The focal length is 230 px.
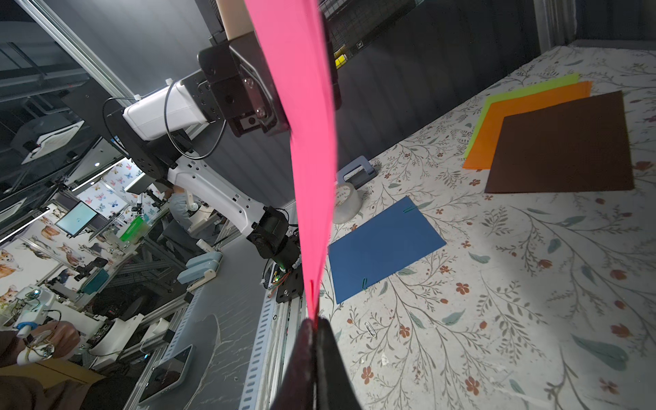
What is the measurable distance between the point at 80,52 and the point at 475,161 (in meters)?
1.00

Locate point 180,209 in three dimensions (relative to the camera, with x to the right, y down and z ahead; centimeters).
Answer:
(-85.6, 4.6, 143.4)

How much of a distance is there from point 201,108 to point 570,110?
0.60m

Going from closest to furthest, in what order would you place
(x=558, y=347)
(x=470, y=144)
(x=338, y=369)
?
(x=338, y=369) → (x=558, y=347) → (x=470, y=144)

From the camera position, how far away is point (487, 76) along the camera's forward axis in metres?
0.63

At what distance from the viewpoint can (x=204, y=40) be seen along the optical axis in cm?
61.0

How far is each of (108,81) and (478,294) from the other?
3.192 feet

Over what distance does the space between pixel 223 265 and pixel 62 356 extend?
0.50 m

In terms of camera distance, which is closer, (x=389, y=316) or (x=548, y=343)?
(x=548, y=343)

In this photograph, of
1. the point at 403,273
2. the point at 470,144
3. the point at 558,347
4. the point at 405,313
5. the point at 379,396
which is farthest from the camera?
the point at 470,144

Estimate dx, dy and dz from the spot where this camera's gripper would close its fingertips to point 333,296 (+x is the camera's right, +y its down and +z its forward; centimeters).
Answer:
(3.0, 11.8, 34.0)

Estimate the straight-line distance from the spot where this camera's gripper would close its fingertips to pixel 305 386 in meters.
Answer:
0.03

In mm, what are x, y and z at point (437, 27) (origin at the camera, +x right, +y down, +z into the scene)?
(302, -409, 577)

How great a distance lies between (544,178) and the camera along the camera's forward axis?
1.119ft

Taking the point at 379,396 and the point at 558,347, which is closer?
the point at 558,347

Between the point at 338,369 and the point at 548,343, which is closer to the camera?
the point at 338,369

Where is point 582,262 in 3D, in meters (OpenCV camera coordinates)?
(0.294, 0.064, 0.255)

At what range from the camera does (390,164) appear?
2.047 ft

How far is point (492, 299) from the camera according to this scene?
0.922 ft

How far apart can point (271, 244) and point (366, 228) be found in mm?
212

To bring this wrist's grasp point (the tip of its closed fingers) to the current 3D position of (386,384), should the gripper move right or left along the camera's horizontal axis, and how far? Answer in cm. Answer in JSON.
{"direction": "right", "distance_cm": 8.6}

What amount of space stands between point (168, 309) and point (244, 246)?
34.1cm

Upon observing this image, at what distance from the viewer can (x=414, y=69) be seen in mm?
628

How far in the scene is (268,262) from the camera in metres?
0.66

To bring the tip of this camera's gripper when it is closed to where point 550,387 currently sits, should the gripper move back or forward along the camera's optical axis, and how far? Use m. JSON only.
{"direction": "forward", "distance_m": 0.115}

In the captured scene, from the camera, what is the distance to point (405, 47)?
60.2cm

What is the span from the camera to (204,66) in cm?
17.7
